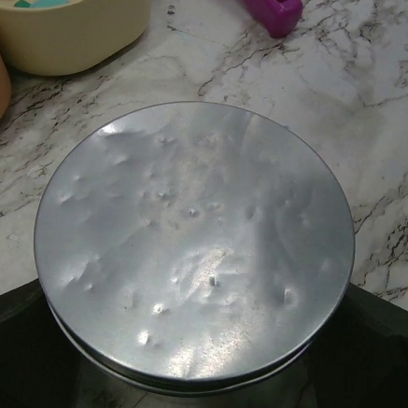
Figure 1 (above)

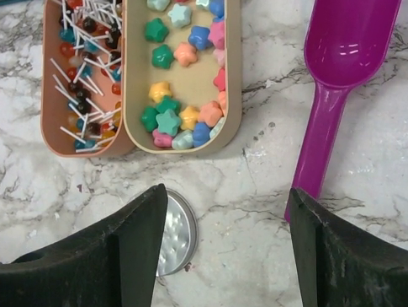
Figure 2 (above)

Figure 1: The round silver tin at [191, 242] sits 89 mm from the camera.
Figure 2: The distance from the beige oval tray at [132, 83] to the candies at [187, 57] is 56 mm.
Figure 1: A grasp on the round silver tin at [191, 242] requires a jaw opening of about 78 mm.
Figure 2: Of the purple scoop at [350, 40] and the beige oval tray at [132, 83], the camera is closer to the purple scoop.
